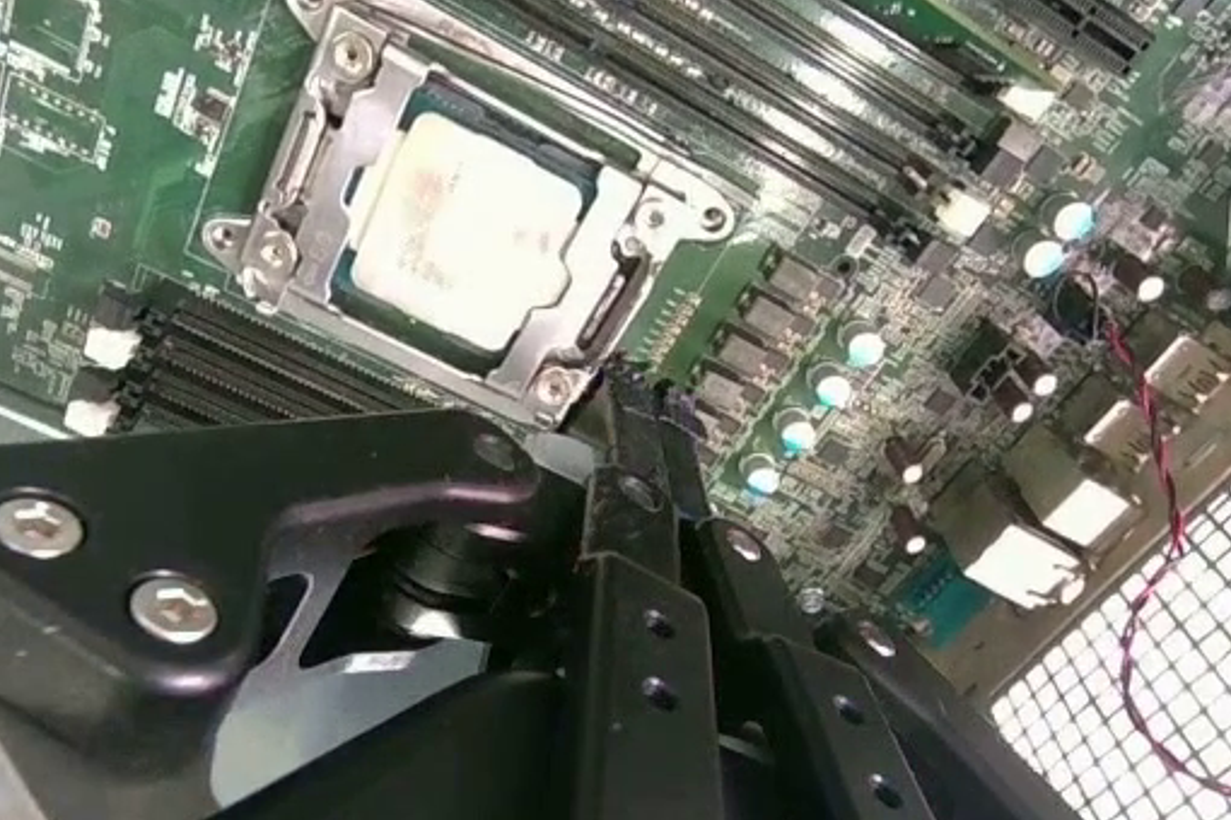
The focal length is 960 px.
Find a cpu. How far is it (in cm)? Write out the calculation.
Position in the image: (462, 220)
Opposite edges: (377, 192), (567, 286)
Size in the image = √((567 - 377)² + (286 - 192)²) = 212 px
True size ≈ 4.5 cm
Distance = focal length × true size / size in the image = 960 × 4.5 / 212 = 20.4 cm
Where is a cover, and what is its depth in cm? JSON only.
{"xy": [334, 61], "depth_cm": 18.8}
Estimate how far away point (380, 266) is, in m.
0.21
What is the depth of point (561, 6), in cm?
18.5
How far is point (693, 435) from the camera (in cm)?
15.1
